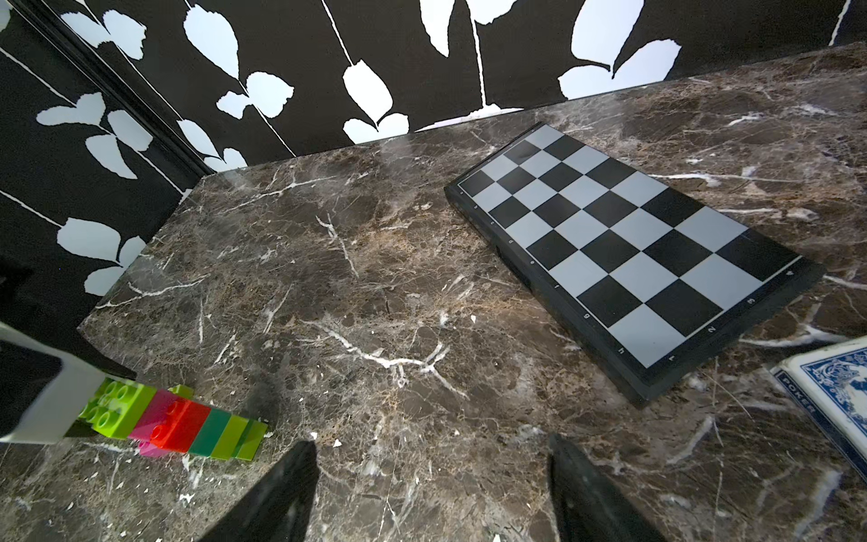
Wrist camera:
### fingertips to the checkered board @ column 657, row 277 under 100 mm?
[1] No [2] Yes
[1]

